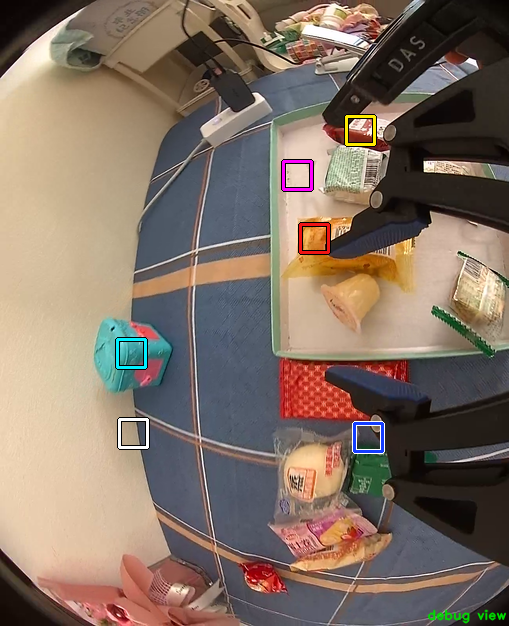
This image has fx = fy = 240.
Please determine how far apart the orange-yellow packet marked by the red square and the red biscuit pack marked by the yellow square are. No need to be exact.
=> 6 inches
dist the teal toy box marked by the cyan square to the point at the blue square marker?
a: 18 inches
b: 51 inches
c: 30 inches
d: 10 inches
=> d: 10 inches
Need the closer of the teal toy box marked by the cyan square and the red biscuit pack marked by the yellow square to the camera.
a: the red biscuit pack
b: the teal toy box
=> a: the red biscuit pack
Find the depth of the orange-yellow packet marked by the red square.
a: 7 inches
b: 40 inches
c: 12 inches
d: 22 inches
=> a: 7 inches
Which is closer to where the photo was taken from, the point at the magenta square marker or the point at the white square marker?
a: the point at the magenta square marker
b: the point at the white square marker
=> a: the point at the magenta square marker
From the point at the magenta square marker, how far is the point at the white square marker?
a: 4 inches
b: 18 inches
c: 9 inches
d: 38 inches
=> b: 18 inches
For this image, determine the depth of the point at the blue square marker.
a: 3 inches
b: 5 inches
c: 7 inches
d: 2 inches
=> c: 7 inches
